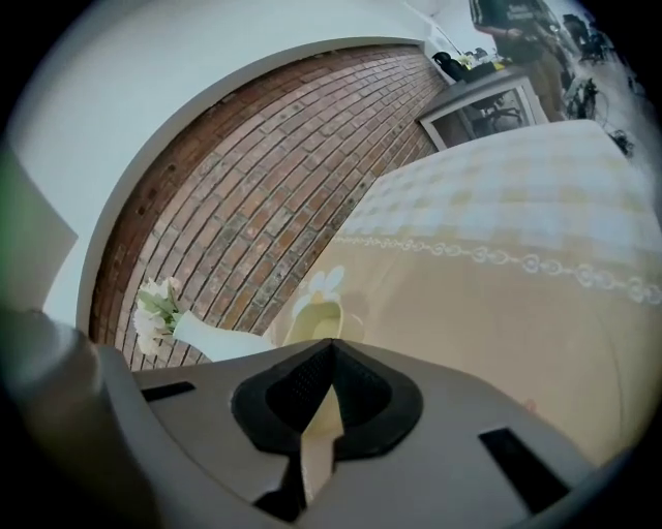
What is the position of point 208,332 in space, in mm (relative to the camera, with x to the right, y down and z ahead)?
(-224, 124, 224)

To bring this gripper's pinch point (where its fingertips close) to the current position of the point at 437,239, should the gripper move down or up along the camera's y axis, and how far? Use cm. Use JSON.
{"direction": "up", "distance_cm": 8.5}

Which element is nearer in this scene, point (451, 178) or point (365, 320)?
point (365, 320)

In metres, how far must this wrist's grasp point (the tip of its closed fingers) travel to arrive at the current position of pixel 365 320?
0.11

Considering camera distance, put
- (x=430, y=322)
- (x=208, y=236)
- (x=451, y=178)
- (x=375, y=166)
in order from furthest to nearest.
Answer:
(x=375, y=166)
(x=208, y=236)
(x=451, y=178)
(x=430, y=322)

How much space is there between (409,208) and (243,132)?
0.67 metres

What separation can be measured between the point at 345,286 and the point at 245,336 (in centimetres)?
21.6

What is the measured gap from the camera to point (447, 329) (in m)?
0.12

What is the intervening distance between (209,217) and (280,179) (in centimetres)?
29.9

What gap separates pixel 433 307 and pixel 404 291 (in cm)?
4.3

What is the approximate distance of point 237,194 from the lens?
49.0 cm

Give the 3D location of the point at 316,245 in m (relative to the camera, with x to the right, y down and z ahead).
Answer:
(-0.070, -0.072, 0.635)

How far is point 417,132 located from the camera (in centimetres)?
83.2

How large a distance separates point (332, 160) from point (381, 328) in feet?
2.27

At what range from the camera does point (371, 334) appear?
0.596ft

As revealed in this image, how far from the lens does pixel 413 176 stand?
33.5cm

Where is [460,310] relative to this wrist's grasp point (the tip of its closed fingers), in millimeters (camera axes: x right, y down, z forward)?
(126, -8, 13)

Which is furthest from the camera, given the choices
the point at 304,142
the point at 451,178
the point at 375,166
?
the point at 375,166

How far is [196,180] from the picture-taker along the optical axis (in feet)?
1.37

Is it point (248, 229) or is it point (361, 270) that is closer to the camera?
point (361, 270)

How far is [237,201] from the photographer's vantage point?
1.621 feet

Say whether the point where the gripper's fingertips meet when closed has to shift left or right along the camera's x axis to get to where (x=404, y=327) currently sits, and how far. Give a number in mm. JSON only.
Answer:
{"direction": "right", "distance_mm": 85}

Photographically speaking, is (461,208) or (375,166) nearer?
(461,208)

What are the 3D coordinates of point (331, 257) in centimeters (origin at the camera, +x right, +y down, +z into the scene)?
(-0.4, -1.3, 40.5)

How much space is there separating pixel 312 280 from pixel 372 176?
0.62m

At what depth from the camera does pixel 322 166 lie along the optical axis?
0.60m

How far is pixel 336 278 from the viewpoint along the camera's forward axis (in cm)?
32.5
